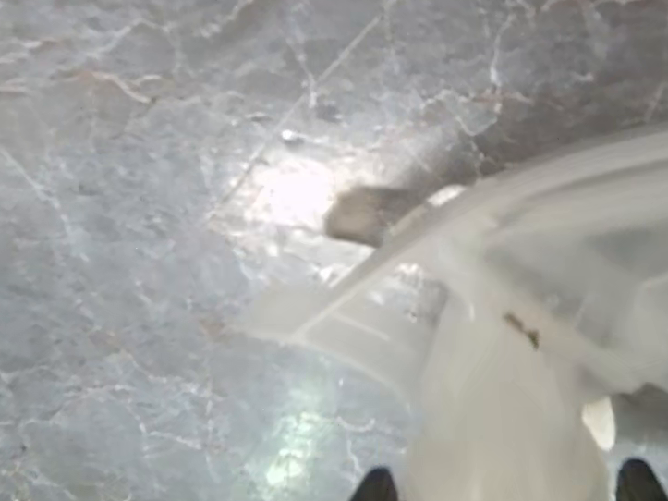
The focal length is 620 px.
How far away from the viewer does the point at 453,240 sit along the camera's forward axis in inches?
3.66

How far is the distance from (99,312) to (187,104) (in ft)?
0.157

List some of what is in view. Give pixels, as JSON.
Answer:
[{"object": "clear nozzle", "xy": [653, 286]}]

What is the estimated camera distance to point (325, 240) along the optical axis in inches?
4.09

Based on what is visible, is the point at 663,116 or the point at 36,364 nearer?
the point at 663,116

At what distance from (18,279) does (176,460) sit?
4.5cm

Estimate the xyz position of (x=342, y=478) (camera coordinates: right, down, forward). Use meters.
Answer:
(0.004, 0.040, 0.131)

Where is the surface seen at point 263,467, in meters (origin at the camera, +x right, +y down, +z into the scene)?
(-0.011, 0.039, 0.138)

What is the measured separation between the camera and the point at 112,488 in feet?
0.524

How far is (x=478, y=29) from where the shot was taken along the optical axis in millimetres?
77

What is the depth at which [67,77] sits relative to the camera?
10.8cm

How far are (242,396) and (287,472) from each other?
1.8cm

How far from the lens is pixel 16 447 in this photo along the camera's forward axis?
0.165 meters

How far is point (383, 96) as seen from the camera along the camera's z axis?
88 mm

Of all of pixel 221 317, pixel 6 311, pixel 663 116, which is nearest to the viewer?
pixel 663 116

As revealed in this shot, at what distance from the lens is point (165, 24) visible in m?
0.096

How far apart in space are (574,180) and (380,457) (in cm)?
6.6

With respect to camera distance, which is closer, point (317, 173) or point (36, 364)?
point (317, 173)
